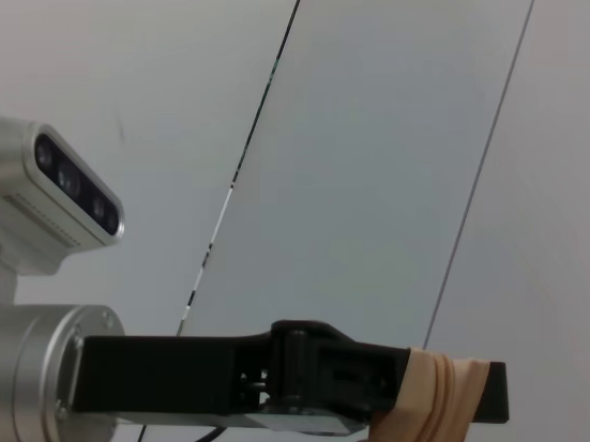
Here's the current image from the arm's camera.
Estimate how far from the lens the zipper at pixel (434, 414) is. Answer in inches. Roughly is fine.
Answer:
Approximately 9 inches.
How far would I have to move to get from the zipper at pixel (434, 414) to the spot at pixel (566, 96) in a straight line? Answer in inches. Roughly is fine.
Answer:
Approximately 15 inches.
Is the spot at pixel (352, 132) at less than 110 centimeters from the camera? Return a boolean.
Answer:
True
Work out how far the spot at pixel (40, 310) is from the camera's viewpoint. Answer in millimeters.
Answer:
Approximately 258 millimeters.
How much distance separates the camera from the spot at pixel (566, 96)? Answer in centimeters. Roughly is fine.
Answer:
Approximately 54 centimeters.
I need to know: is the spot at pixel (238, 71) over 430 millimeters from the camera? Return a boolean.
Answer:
True
